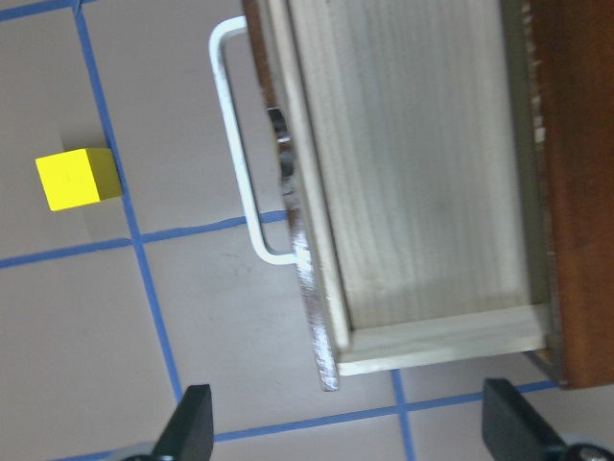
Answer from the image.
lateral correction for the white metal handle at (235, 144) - left
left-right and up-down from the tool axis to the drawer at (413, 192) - right by 6.3 cm, then up by 6.7 cm
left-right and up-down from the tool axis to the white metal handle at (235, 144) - left by 8.8 cm, then up by 11.2 cm
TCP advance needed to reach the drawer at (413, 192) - 18.2 cm
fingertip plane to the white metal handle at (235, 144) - 29.4 cm
